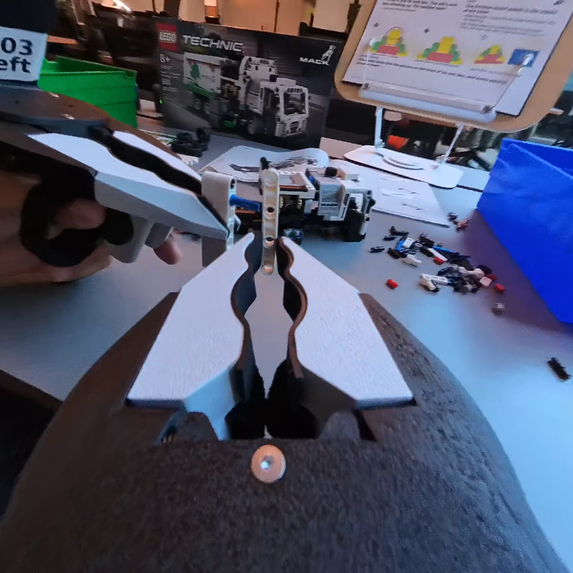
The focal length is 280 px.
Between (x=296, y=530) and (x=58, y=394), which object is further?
(x=58, y=394)

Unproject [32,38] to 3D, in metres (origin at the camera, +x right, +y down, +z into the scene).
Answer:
(-0.143, -0.139, 0.143)

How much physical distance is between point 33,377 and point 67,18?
4893 millimetres

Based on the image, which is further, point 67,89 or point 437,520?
point 67,89

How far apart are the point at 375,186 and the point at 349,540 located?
19.61 inches

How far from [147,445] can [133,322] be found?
0.17 metres

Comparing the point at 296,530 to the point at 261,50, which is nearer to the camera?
the point at 296,530

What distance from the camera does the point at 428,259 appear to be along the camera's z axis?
33.1cm

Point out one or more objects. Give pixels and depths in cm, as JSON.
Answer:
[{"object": "instruction stand", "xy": [466, 19], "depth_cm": 43.8}, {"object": "part-built white truck", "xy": [330, 196], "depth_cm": 29.7}, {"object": "booklet", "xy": [407, 196], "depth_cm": 47.2}, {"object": "thin beam", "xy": [269, 207], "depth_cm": 13.8}]

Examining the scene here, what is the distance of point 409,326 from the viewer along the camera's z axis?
245 mm

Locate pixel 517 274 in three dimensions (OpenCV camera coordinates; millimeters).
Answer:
(259, -16, 334)

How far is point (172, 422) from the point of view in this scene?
0.201 feet

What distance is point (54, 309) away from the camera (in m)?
0.20

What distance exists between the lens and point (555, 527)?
15.5 cm

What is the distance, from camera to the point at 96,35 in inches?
118.05

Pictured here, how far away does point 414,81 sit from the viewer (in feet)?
1.54

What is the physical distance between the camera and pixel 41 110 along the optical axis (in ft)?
0.46

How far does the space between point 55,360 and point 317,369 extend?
185 mm
